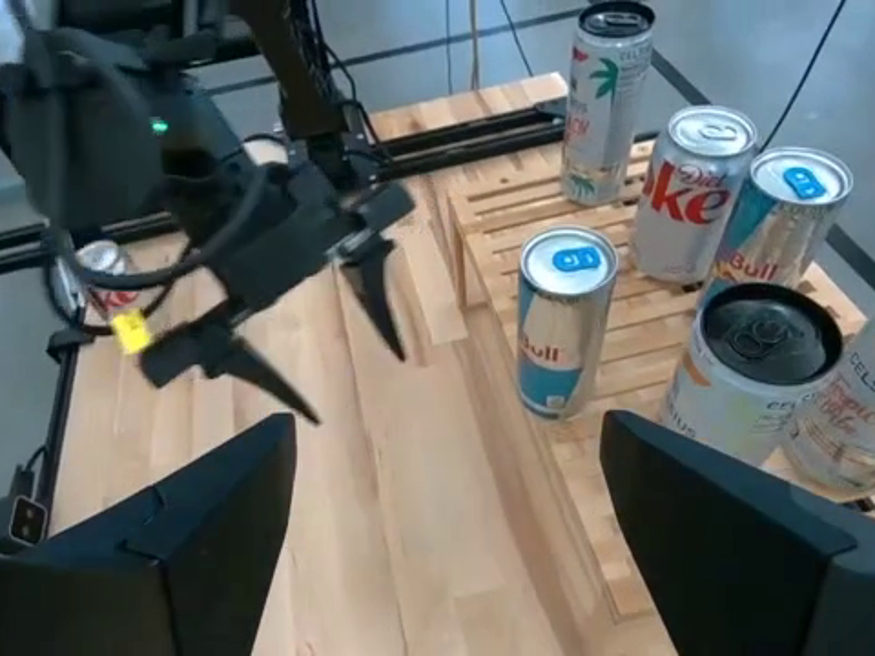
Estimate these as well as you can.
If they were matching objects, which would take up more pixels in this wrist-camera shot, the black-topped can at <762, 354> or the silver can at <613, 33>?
the black-topped can
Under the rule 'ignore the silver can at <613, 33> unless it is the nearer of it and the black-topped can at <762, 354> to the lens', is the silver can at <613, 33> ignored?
yes
